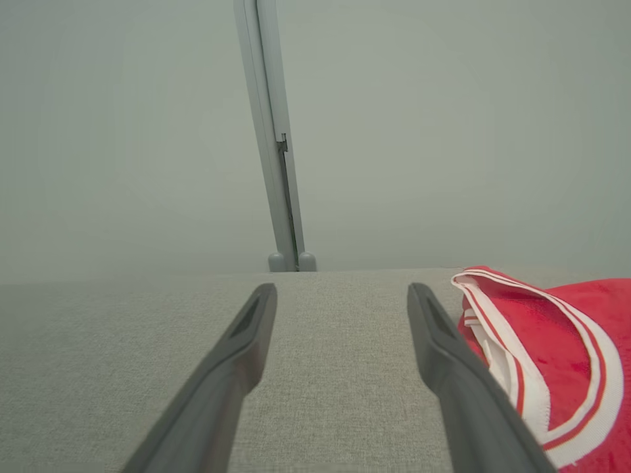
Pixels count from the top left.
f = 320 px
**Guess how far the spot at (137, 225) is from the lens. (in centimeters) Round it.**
80 centimeters.

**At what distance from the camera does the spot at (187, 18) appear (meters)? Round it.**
0.62 meters.

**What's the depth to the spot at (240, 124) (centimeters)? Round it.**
68 centimeters.

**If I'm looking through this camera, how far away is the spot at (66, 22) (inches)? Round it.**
25 inches.

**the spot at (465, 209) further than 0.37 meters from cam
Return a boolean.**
True

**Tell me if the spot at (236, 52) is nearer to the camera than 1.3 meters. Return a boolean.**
True

